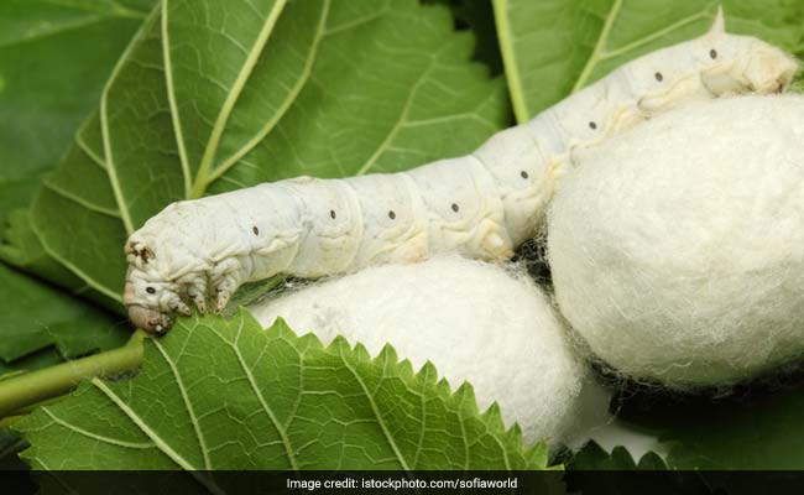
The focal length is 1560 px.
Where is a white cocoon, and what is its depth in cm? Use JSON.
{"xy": [453, 333], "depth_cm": 13.8}
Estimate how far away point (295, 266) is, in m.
0.148
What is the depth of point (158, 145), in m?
0.168
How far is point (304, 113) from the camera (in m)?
0.171
